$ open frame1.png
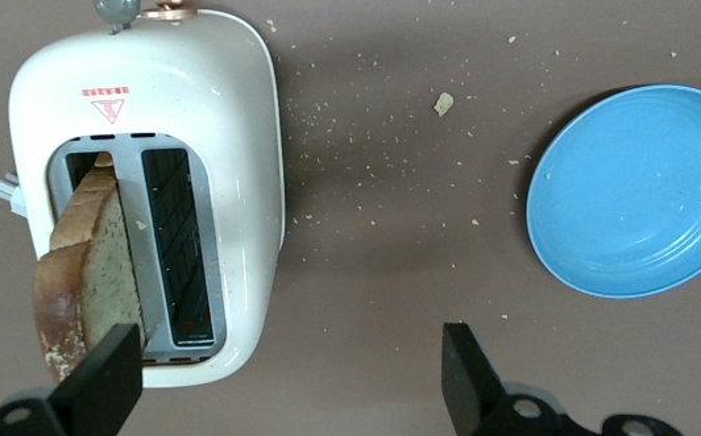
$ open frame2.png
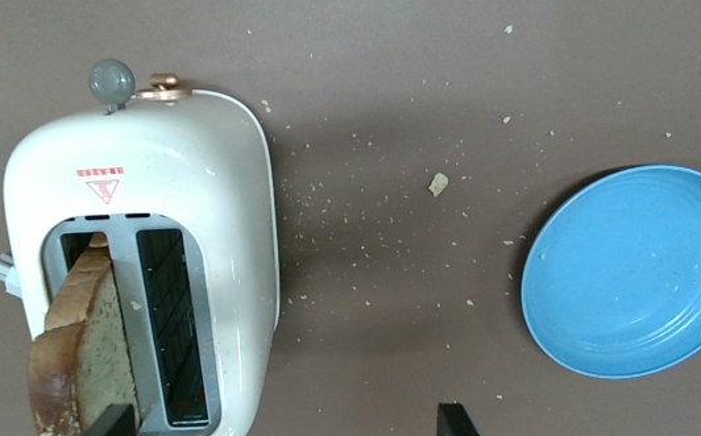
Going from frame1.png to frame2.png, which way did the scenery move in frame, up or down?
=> Down.
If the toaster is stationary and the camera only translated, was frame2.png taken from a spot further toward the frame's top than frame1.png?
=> Yes.
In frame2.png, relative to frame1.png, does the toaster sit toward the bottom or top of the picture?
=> Bottom.
